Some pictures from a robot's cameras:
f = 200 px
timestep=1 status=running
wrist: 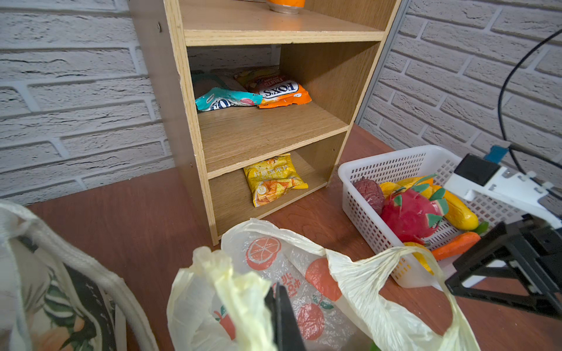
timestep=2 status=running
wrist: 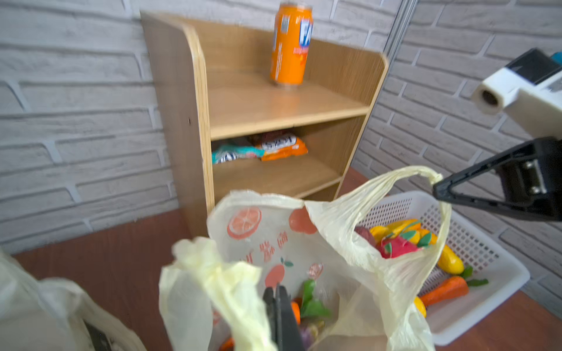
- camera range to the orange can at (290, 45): 33.8cm.
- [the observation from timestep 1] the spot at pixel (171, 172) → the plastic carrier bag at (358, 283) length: 47.6cm.
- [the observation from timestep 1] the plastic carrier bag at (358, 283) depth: 23.9cm.
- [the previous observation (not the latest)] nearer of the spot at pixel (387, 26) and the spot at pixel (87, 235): The spot at pixel (387, 26).
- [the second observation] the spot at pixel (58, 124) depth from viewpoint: 35.3cm.
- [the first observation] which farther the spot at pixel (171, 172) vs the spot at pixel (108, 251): The spot at pixel (171, 172).
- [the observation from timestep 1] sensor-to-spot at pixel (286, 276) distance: 30.7cm.
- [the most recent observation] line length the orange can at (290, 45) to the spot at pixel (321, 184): 25.1cm.
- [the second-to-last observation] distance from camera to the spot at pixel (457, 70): 54.6cm.
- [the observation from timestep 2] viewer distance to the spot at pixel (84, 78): 33.9cm.
